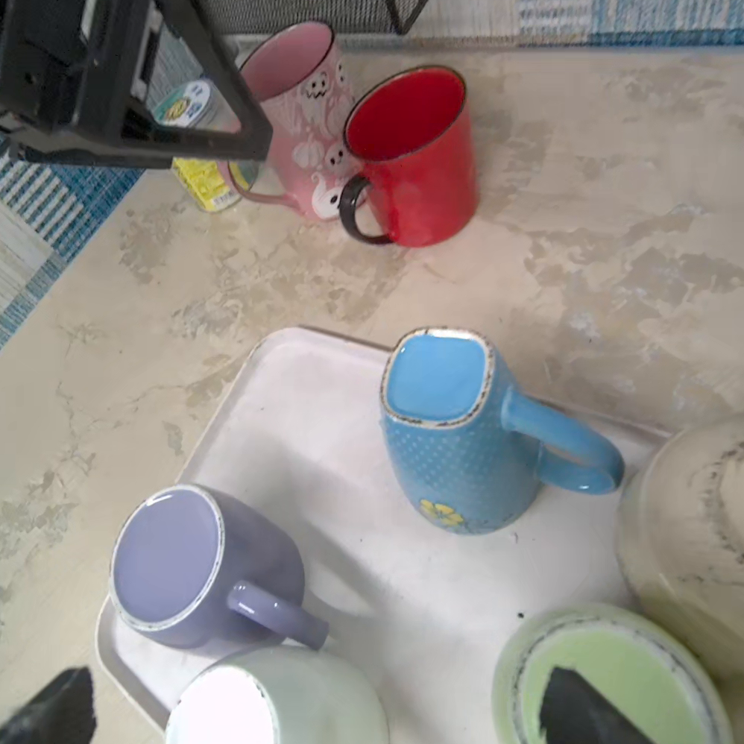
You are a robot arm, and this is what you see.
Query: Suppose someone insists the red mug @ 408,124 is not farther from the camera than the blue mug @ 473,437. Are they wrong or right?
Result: Wrong.
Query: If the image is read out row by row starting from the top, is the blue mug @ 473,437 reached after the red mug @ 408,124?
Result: Yes.
